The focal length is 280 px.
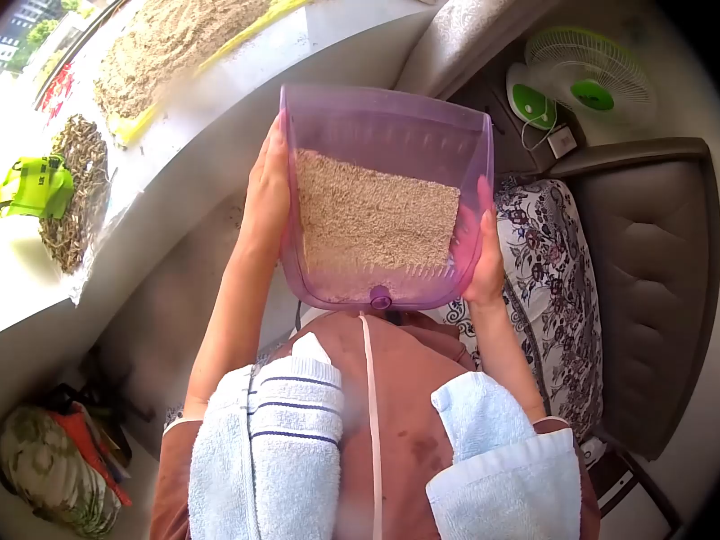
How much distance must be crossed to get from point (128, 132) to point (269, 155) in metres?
0.599

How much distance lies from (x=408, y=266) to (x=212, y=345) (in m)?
0.257

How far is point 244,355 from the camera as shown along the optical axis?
0.899 feet

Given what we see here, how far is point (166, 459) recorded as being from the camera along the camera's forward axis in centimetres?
16.7

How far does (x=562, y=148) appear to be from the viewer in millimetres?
761

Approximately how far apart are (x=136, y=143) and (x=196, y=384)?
25.03 inches

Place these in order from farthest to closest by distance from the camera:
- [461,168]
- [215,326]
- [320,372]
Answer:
[461,168], [215,326], [320,372]

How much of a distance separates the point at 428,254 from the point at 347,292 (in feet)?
0.392

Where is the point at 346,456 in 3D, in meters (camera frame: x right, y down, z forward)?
(-0.007, 0.126, 0.157)

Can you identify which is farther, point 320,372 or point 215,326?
point 215,326

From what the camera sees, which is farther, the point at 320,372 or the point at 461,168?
the point at 461,168

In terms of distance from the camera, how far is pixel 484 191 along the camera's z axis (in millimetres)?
306

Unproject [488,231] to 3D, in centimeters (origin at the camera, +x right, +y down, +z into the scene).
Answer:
(14.8, -4.6, 29.4)

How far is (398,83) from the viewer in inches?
35.96

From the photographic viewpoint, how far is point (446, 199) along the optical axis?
350 millimetres

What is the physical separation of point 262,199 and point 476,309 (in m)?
0.288

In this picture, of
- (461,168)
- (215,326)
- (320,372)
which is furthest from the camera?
(461,168)

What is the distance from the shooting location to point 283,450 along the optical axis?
0.448ft

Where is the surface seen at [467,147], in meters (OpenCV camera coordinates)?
(0.140, -0.158, 0.313)

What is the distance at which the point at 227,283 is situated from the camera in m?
0.248

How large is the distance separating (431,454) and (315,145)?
1.058ft

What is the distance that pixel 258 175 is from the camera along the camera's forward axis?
0.802 feet

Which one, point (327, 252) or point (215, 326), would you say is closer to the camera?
point (215, 326)
